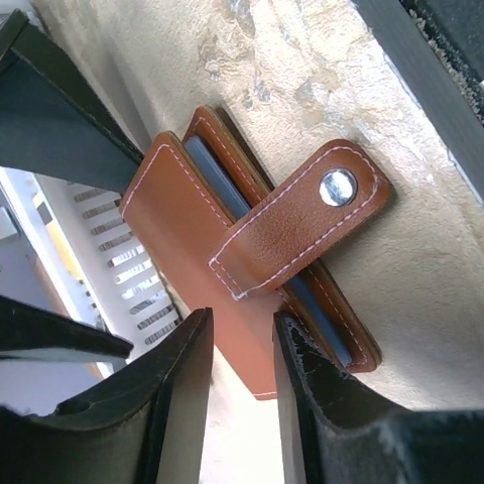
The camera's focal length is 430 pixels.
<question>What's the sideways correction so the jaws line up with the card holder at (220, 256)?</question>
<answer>7 mm left</answer>
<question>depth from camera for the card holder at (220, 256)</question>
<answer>143 mm</answer>
